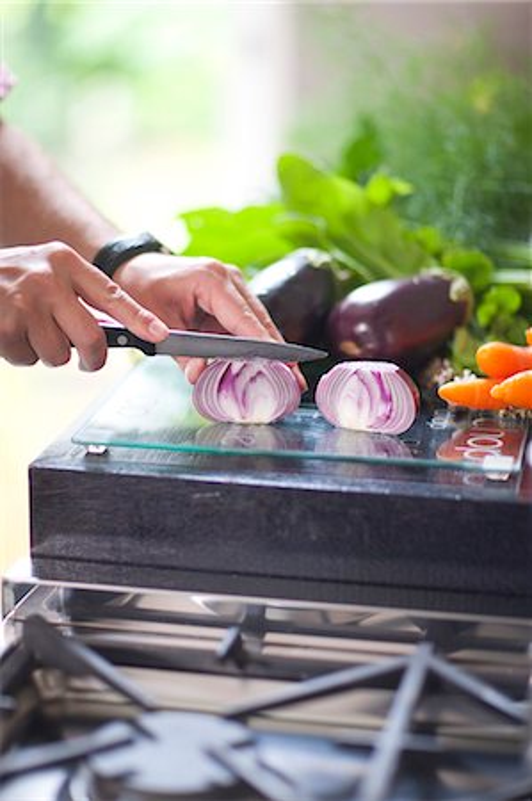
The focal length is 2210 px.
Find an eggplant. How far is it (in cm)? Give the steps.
Position in the image: (399, 317)
Opposite edges: (326, 340), (472, 296)
Span in pixels = √((472 - 326)² + (340 - 296)²) = 152 px
Real span ≈ 12.5 cm
Depth = focal length · real span / span in pixels = 2210 · 12.5 / 152 = 181.7 cm
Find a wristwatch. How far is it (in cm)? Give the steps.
Position in the image: (125, 251)
Opposite edges: (93, 262), (157, 239)
Span in pixels = √((157 - 93)² + (262 - 239)²) = 68 px
Real span ≈ 5.6 cm
Depth = focal length · real span / span in pixels = 2210 · 5.6 / 68 = 182.0 cm
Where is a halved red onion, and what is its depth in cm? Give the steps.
Position in the image: (246, 392)
Opposite edges: (193, 392), (299, 390)
Span in pixels = √((299 - 193)² + (392 - 390)²) = 106 px
Real span ≈ 7.9 cm
Depth = focal length · real span / span in pixels = 2210 · 7.9 / 106 = 164.7 cm
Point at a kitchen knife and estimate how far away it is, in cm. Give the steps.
Position in the image: (210, 346)
Opposite edges: (105, 337), (326, 355)
Span in pixels = √((326 - 105)² + (355 - 337)²) = 222 px
Real span ≈ 16.3 cm
Depth = focal length · real span / span in pixels = 2210 · 16.3 / 222 = 162.3 cm
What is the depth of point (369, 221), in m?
2.037
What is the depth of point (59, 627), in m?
1.490
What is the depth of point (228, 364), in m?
1.647
